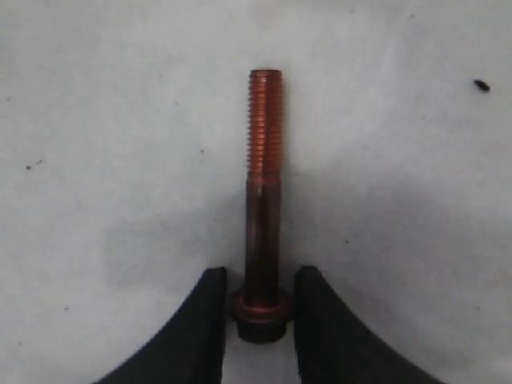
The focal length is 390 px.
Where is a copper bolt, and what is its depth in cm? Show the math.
Position in the image: (264, 184)
Edge pixels: (259, 343), (276, 70)
Apparent size = √((276 − 259)² + (343 − 70)²) = 274 px
True size ≈ 7.1 cm
Distance = focal length × true size ÷ apparent size = 390 × 7.1 ÷ 274 = 10.1 cm
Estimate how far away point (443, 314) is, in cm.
12.4
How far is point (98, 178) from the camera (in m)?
0.113
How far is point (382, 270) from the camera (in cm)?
12.1
